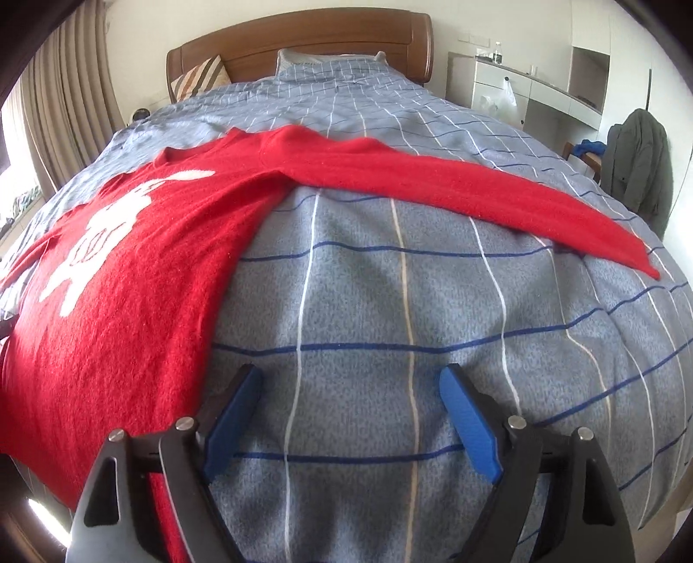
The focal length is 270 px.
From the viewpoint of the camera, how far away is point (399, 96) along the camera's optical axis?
0.58 metres

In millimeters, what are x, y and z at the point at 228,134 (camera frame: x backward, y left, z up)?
(-303, 174, 235)

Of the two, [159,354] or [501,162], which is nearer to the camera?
[159,354]

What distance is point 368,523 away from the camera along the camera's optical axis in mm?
66

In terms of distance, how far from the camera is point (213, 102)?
86.6 cm

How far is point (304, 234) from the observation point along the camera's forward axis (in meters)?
0.14

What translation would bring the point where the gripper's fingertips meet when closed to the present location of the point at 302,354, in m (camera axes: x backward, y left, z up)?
(0.032, 0.019, 0.015)

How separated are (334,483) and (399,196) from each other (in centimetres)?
16.2

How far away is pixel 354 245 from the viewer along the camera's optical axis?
12.9cm

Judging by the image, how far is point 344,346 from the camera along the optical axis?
99 millimetres

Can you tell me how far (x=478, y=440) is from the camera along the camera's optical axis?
0.06 meters

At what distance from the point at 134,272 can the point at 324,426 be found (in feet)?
0.46

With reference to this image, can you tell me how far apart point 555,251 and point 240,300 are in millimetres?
191

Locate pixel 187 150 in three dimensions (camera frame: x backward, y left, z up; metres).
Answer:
(-0.315, 0.254, 0.232)

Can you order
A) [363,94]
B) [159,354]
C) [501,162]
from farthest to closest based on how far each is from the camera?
[363,94]
[501,162]
[159,354]

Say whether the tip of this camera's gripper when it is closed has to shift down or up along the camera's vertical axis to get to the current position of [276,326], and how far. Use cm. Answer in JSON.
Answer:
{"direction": "up", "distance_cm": 2.5}

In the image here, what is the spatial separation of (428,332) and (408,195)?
0.10 m

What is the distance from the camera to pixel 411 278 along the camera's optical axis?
0.12m

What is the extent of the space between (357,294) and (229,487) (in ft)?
0.31

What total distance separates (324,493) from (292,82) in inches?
57.30

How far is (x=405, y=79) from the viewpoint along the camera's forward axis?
83.8cm

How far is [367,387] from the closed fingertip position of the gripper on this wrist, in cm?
4.0

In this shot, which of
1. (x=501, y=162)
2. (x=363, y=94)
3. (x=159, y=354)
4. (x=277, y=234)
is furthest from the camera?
(x=363, y=94)

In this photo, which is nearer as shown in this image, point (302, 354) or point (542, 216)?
point (302, 354)

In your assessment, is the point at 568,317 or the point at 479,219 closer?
the point at 568,317

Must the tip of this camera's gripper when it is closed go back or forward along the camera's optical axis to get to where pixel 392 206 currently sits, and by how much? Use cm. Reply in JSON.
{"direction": "forward", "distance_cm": 2.8}

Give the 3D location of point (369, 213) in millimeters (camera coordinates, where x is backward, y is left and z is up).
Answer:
(-150, -12, 49)
